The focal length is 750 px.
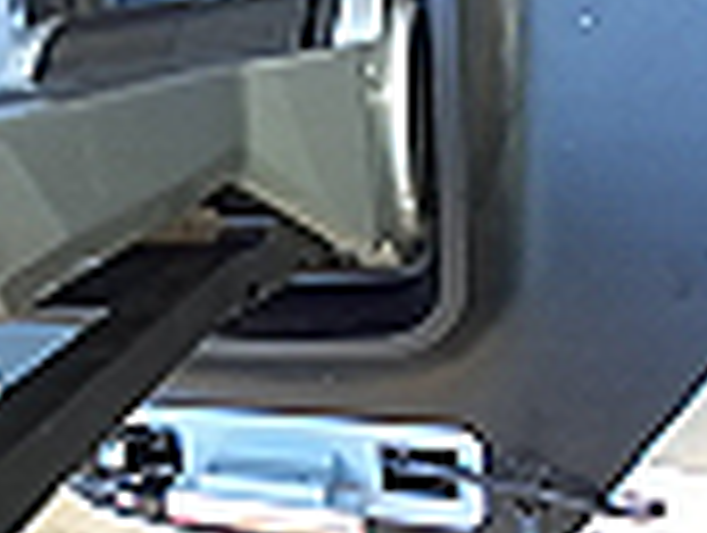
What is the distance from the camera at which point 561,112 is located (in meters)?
0.337

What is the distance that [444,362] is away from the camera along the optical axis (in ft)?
1.202

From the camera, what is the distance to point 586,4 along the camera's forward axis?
0.328m

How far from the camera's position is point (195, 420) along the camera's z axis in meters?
0.416

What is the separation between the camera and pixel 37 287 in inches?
4.73

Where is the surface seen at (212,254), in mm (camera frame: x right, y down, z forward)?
(-41, -4, 216)

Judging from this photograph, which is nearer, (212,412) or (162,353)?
(162,353)

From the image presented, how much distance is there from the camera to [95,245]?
0.437 ft

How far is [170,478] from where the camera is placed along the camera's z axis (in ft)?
1.403

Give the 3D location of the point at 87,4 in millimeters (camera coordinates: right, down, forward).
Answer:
(-149, -148, 403)

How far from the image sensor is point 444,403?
1.233 feet

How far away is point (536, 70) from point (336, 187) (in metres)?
0.132

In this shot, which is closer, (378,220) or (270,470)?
(378,220)

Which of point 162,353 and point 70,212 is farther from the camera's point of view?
point 162,353

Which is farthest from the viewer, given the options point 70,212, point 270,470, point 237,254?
point 270,470

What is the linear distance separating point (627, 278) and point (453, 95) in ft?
0.373

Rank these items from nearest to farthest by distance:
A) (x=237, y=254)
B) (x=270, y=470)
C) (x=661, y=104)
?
(x=237, y=254), (x=661, y=104), (x=270, y=470)

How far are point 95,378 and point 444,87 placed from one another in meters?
0.209

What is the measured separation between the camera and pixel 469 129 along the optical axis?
341 millimetres

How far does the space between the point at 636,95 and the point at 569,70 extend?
0.029 metres

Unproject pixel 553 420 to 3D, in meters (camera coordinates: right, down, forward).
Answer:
(0.092, 0.072, 0.369)
